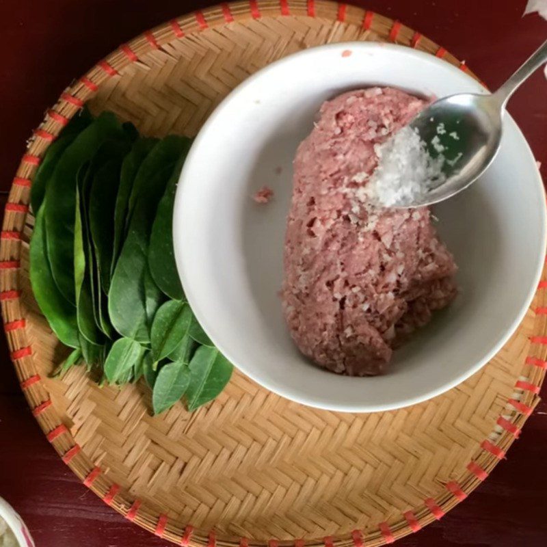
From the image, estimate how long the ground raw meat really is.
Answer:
126 mm
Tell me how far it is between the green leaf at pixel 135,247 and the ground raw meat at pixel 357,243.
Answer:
100 mm
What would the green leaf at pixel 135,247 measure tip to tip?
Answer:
90 mm
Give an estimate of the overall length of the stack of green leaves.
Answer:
141 mm
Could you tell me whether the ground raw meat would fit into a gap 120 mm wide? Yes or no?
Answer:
yes
